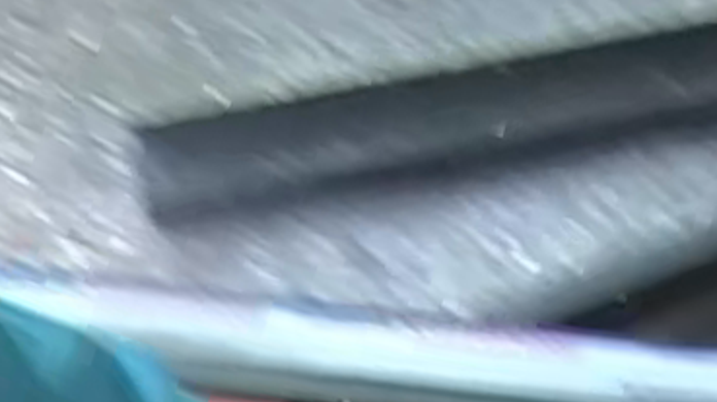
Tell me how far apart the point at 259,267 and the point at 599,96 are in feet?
0.681

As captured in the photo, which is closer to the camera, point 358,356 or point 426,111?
point 358,356

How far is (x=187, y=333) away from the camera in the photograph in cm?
66.2

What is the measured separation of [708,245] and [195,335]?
258mm

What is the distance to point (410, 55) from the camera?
0.827 m

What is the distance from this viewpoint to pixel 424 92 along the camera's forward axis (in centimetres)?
77.1

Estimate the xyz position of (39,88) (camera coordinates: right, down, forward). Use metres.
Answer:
(-0.181, -0.064, 0.821)

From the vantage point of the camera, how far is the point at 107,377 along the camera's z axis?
0.478 metres

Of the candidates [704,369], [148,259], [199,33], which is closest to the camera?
[704,369]

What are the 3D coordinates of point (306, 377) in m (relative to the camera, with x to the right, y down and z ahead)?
(-0.024, 0.081, 0.640)

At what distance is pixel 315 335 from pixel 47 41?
291 mm

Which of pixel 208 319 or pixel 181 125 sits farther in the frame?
pixel 181 125

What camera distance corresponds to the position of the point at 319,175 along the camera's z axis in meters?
0.780

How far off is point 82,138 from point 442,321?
24.7 cm

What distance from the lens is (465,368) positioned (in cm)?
63.8

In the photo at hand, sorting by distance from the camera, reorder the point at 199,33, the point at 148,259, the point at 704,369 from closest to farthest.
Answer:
the point at 704,369
the point at 148,259
the point at 199,33

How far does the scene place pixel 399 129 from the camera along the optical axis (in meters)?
0.771

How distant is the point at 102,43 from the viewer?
84.0 cm

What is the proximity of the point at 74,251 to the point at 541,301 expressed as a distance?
0.250 m

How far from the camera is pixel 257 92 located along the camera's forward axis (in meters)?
0.822

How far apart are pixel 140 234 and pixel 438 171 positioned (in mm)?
163

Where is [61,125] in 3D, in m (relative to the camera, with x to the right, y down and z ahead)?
(-0.166, -0.042, 0.803)

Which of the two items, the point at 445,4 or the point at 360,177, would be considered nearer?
the point at 360,177
